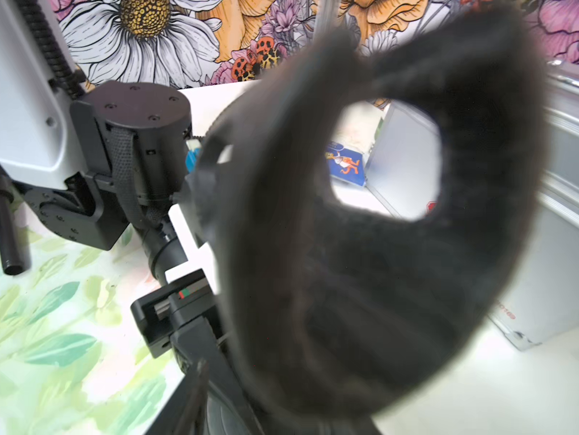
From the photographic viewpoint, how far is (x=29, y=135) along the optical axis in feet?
0.462

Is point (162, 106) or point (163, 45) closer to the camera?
point (162, 106)

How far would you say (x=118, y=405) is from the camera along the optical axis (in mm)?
164

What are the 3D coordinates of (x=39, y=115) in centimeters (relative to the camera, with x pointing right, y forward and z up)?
(-15.9, 13.9, 6.1)

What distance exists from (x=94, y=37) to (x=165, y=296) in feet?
1.917

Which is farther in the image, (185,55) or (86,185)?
(185,55)

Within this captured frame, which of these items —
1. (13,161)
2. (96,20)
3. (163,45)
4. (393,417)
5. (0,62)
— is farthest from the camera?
(163,45)

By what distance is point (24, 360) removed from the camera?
170 millimetres

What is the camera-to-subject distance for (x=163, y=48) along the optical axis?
1.727 feet

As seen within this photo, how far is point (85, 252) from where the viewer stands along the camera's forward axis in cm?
24.2

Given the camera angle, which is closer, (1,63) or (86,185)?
(1,63)

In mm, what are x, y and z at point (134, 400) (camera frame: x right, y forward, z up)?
(-120, 169, -131)

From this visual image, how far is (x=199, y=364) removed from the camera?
3.00 inches

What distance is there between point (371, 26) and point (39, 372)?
30.56 inches

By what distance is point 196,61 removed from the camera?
1.898 feet

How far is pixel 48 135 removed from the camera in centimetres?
14.4

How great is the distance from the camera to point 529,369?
239 mm

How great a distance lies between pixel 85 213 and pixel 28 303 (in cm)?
11.5

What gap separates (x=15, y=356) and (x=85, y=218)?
0.407 ft

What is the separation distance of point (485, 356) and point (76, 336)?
36.8 centimetres

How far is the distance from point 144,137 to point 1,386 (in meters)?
0.214

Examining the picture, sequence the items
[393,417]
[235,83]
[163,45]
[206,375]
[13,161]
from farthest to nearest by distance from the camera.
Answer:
[235,83], [163,45], [393,417], [13,161], [206,375]

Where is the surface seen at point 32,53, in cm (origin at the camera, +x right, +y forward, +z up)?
(-15.2, 13.0, 9.1)
